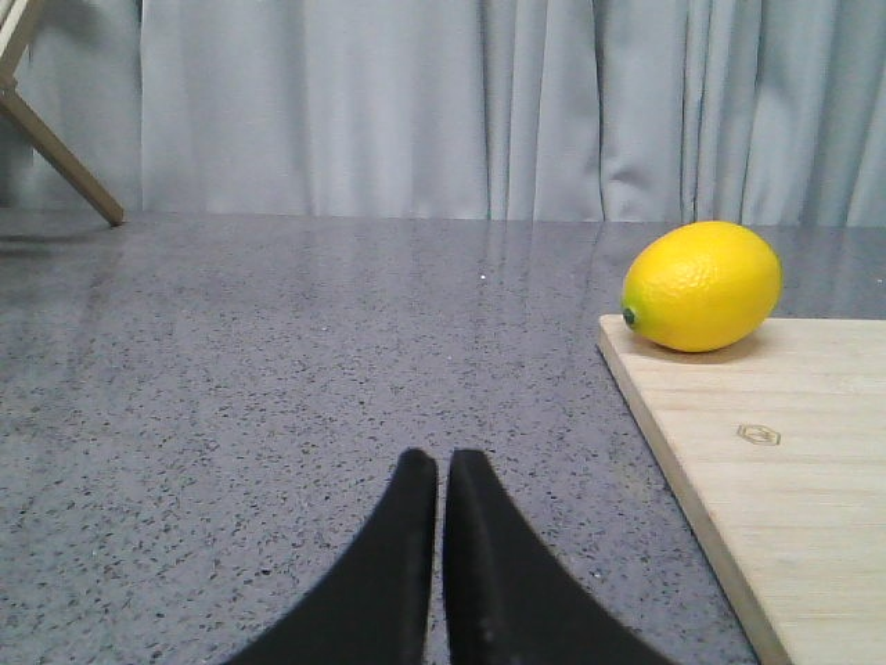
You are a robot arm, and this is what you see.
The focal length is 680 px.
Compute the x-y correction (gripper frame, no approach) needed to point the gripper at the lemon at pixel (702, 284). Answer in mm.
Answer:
right by 130 mm, then down by 37 mm
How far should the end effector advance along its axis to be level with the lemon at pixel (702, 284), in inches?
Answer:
8.6 in
